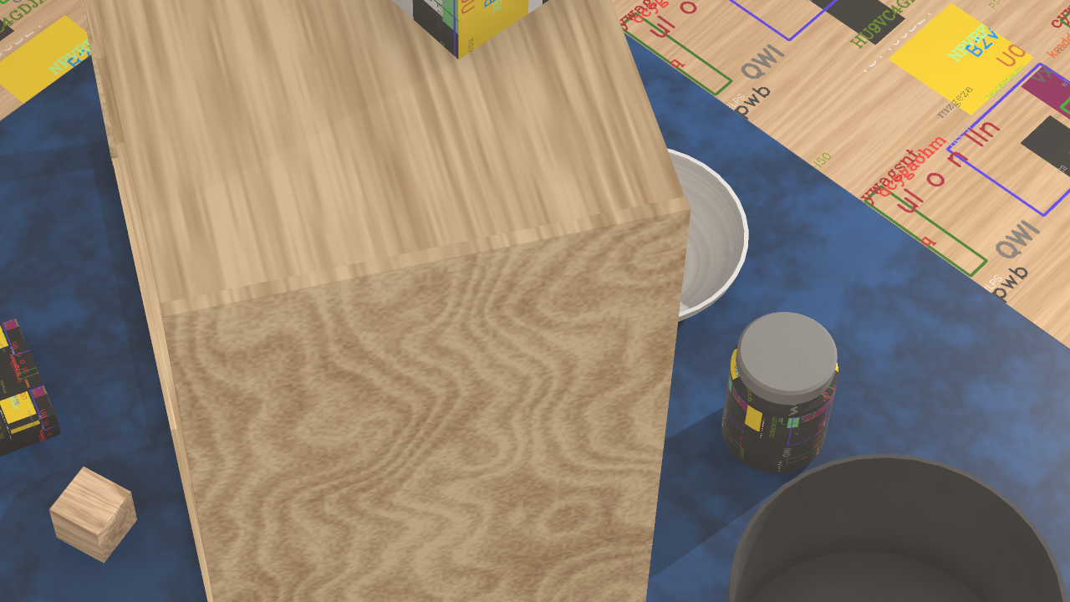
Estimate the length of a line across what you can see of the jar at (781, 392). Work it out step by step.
Real size ≈ 6.8 cm
Edge pixels: (727, 384), (833, 400)
Apparent size = √((833 - 727)² + (400 - 384)²) = 107 px
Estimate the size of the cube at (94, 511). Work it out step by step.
Real size ≈ 4.9 cm
Edge pixels: (70, 544), (116, 484)
Apparent size = √((116 - 70)² + (544 - 484)²) = 76 px
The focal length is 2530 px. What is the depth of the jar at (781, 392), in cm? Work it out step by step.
Depth = focal length × real size / apparent size = 2530 × 6.8 / 107 = 160.8 cm
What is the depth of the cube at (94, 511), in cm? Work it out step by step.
Depth = focal length × real size / apparent size = 2530 × 4.9 / 76 = 163.1 cm
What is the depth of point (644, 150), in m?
1.165
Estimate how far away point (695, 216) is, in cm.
177.8
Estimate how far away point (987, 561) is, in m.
1.586
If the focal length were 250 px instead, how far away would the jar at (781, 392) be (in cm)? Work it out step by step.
Depth = focal length × real size / apparent size = 250 × 6.8 / 107 = 15.9 cm
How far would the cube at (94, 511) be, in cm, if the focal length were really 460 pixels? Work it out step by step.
Depth = focal length × real size / apparent size = 460 × 4.9 / 76 = 29.7 cm
